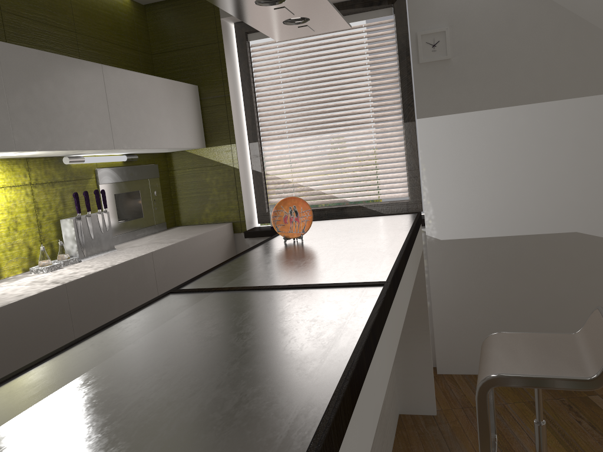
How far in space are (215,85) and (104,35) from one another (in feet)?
2.52

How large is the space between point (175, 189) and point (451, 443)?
2475mm

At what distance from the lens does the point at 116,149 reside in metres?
2.73

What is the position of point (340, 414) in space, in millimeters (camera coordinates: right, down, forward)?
(55, 264, 731)

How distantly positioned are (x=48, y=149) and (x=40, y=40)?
82 centimetres

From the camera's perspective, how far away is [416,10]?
3099 millimetres

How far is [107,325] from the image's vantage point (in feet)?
4.12

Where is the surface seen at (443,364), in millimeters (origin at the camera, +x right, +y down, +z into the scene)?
(920, 893, 3378)

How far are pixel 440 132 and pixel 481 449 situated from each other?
1.97 meters

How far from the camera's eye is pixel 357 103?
3567 mm

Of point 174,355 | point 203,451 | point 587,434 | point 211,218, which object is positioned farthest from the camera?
point 211,218

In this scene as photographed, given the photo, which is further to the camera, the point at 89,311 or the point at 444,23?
the point at 444,23

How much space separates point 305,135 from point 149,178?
1.12 meters

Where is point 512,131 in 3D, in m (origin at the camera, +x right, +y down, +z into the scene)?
(1.24, -0.55, 3.06)

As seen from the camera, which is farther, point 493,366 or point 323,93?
point 323,93

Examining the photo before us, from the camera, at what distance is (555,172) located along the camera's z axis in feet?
9.93

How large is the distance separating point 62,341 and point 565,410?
8.27 feet

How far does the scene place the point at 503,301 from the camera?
3217mm

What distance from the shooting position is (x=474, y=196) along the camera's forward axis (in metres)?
3.17

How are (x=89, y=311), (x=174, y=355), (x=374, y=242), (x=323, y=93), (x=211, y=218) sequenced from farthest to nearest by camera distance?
(x=323, y=93)
(x=211, y=218)
(x=89, y=311)
(x=374, y=242)
(x=174, y=355)

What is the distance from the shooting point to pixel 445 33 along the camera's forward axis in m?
3.06

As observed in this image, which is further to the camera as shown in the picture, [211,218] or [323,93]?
[323,93]

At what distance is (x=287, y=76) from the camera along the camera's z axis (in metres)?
3.67
